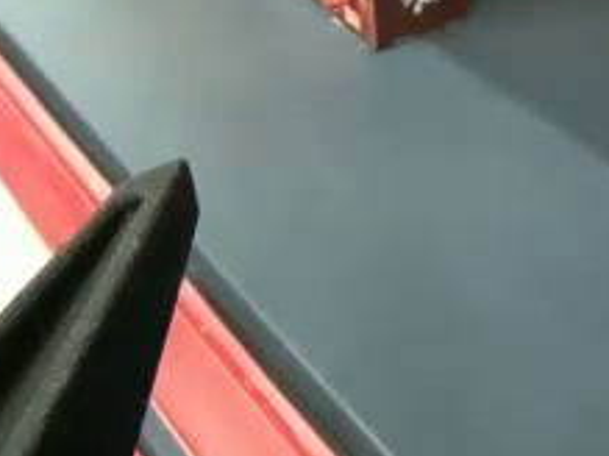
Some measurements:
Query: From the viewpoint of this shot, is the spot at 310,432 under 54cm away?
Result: Yes
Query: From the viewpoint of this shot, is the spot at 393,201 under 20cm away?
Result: No
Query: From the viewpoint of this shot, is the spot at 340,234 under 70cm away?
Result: Yes
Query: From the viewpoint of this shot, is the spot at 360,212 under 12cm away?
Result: No
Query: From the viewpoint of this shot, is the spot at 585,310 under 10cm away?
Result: No
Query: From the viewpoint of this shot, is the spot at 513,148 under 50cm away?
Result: Yes
